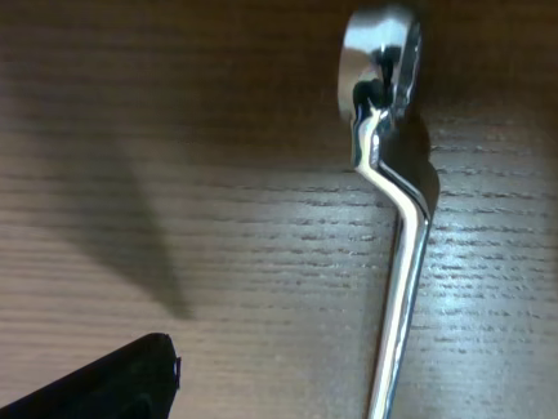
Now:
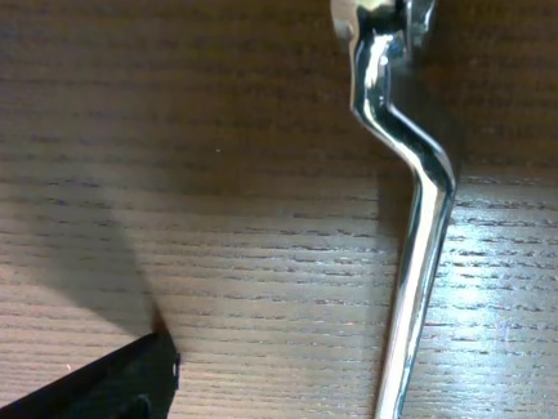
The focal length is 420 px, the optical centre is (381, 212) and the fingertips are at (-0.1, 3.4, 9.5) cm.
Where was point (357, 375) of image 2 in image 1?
[354, 373]
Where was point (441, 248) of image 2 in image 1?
[423, 264]
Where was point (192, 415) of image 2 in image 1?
[205, 411]
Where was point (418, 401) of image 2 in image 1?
[406, 395]
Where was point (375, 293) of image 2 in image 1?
[369, 301]
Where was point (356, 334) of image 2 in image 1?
[353, 337]
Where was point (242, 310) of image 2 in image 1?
[256, 317]
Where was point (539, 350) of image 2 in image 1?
[509, 349]
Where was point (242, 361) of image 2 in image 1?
[254, 361]
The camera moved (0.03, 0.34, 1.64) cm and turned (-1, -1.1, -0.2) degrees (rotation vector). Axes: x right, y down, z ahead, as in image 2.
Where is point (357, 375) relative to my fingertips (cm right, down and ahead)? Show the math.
In image 1: (354, 373)
Lens distortion: small
Without the rotation = (354, 373) rotated by (1, 1.1, 0.2) degrees = (362, 364)
Parallax in y = 364 - 375 = -11 px
Pixels from centre = 364 - 212 = 152 px
Depth = (focal length · move down - pixels from centre · move ahead) / parallax = (420 · 0.34 - 152 · 1.64) / (-11) = (142.8 - 249.28) / (-11) = -106.48 / (-11) = 9.7 cm
Right of the camera = (x - centre x) · depth / focal length = (357 - 381) · 9.7 / 420 = -0.6 cm
Down from the camera = (y - centre y) · depth / focal length = (375 - 212) · 9.7 / 420 = 3.8 cm
Offset = (right, down, depth) - fingertips = (-0.6, 3.8, 9.7) - (-0.1, 3.4, 9.5) = (-0.5, 0.4, 0.2) cm
Between the fingers? yes
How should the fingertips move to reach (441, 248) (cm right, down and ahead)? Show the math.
In image 1: (423, 264)
Lens distortion: small
Without the rotation = (423, 264) rotated by (1, 1.1, 0.2) degrees = (431, 257)
Parallax in x = 431 - 441 = -10 px
Pixels from centre = 431 - 381 = 50 px
Depth = (focal length · move right - pixels from centre · move ahead) / parallax = (420 · 0.03 - 50 · 1.64) / (-10) = (12.6 - 82) / (-10) = -69.4 / (-10) = 6.9 cm
Right of the camera = (x - centre x) · depth / focal length = (441 - 381) · 6.9 / 420 = 1.0 cm
Down from the camera = (y - centre y) · depth / focal length = (248 - 212) · 6.9 / 420 = 0.6 cm
Offset = (right, down, depth) - fingertips = (1.0, 0.6, 6.9) - (-0.1, 3.4, 9.5) = (1.1, -2.8, -2.6) cm
Between the fingers? no
